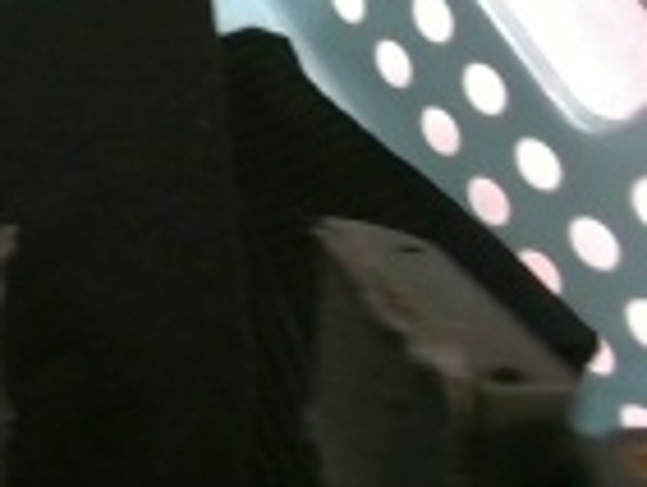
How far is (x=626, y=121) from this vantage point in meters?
0.156

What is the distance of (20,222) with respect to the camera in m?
0.127

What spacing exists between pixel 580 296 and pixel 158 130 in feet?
0.262

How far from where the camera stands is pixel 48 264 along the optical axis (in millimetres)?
124

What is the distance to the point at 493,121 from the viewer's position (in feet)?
0.579

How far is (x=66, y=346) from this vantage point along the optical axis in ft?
0.375

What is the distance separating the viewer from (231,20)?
0.677 ft

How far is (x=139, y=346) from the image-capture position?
122 millimetres

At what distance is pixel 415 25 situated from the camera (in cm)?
18.1

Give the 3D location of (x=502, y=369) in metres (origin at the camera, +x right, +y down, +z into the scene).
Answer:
(0.013, 0.010, 0.081)

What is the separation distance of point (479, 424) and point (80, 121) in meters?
0.079

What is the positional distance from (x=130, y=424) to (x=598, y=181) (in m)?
0.084

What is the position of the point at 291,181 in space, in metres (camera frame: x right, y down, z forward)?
(-0.006, -0.011, 0.179)

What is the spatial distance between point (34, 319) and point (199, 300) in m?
0.023

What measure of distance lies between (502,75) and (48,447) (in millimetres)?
98

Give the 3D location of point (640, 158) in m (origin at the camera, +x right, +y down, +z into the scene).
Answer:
(0.044, -0.012, 0.157)

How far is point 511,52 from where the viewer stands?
167 mm
